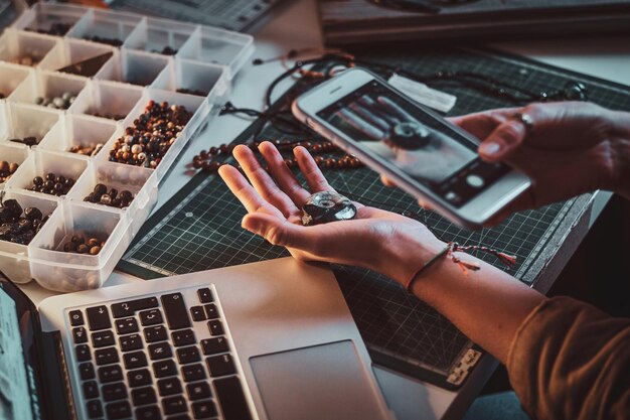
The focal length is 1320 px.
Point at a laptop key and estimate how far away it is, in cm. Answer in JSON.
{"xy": [133, 306], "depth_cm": 75.9}
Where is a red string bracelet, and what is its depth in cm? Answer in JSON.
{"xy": [459, 261], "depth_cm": 77.8}
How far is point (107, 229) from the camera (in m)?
0.817
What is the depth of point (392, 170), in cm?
73.6
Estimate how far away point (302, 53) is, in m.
1.021
